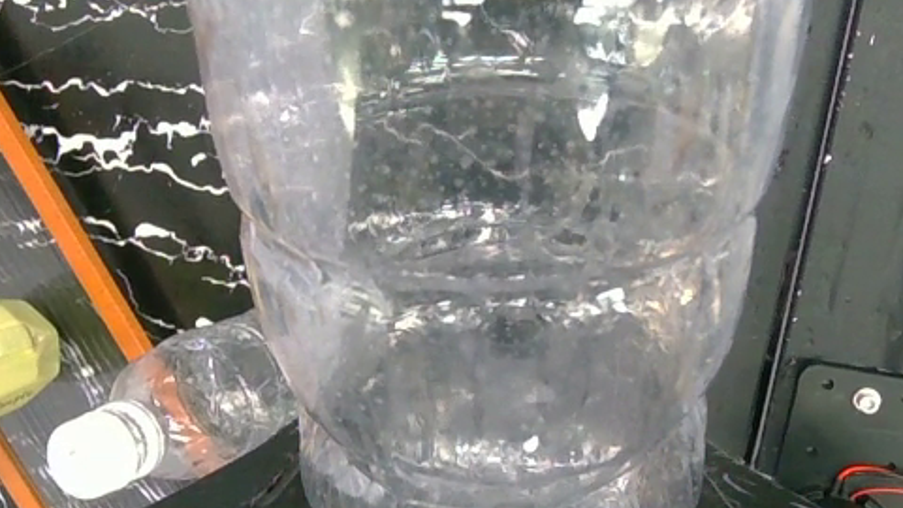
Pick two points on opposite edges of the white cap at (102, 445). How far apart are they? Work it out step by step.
Real size ≈ 3.1 cm
Edges: (86, 412), (123, 486)
Apparent size = √((123 - 86)² + (486 - 412)²) = 83 px
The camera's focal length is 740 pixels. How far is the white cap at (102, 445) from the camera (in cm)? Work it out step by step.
Depth = focal length · real size / apparent size = 740 · 3.1 / 83 = 27.6 cm
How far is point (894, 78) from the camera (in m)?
0.35
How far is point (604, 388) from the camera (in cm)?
7.8
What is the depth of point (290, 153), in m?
0.07
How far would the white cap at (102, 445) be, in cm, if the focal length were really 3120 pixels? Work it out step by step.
Depth = focal length · real size / apparent size = 3120 · 3.1 / 83 = 116.5 cm
